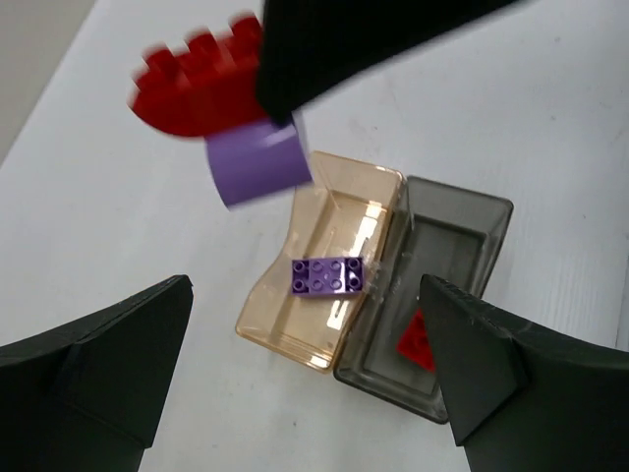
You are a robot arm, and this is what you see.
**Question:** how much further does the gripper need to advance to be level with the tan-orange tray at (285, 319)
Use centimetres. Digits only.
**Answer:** 8.3

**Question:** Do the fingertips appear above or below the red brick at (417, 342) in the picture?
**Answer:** above

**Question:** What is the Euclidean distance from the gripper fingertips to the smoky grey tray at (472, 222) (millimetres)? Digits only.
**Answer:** 220

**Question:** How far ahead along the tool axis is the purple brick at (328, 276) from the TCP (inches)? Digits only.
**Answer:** 4.0

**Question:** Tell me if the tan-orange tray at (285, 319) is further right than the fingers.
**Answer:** no

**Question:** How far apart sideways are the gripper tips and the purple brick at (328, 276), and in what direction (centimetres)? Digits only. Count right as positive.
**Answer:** 1.6

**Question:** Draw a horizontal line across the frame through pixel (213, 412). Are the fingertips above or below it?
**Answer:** above

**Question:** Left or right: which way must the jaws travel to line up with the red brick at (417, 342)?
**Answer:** right

